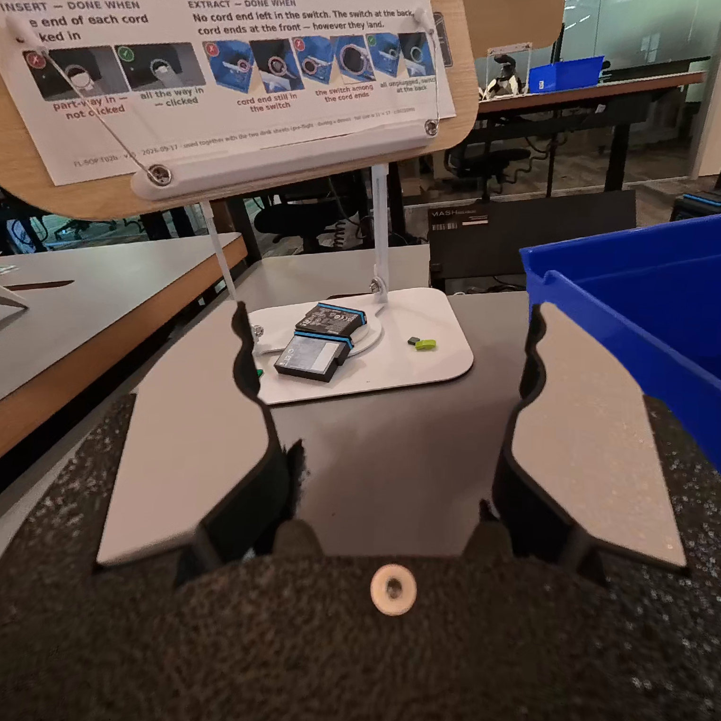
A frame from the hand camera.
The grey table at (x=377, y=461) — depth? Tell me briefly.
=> Looks like 23.8 cm.
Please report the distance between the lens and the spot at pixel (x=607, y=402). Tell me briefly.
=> 8.1 cm.
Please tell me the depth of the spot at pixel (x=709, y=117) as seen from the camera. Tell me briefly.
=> 274.6 cm.
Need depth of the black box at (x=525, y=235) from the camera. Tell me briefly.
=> 45.7 cm or so.
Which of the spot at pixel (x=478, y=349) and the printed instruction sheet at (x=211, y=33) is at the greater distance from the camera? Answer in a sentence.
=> That's the spot at pixel (x=478, y=349).
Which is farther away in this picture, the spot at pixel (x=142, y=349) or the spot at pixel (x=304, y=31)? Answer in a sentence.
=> The spot at pixel (x=142, y=349) lies farther out.
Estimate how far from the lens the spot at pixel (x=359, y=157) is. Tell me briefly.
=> 25.9 cm from the camera.
